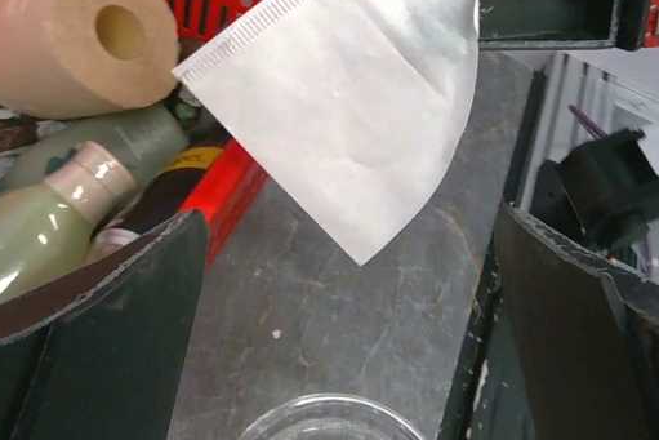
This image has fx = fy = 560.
Tell me whether the jaws would still fall short of the green bottle at (13, 247) once pushed 14 cm along their axis. Return a boolean.
false
Is the green bottle at (13, 247) positioned to the left or right of the gripper in this frame? Use a full sentence.
To bring the tool in line with the green bottle at (13, 247), nudge it left.
